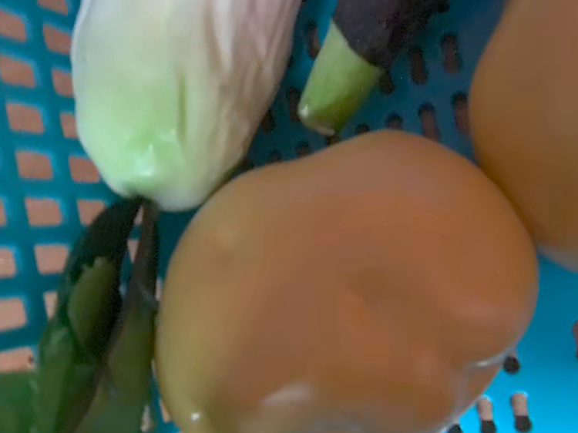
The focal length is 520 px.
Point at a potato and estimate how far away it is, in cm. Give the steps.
Pixel: (344, 303)
Opposite edges: (157, 365), (534, 244)
Size in the image = √((534 - 157)² + (365 - 244)²) = 396 px
Real size ≈ 8.1 cm
Distance from the camera = focal length × real size / size in the image = 520 × 8.1 / 396 = 10.6 cm
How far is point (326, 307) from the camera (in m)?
0.099
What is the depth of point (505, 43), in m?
0.095
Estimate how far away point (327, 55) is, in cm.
12.5
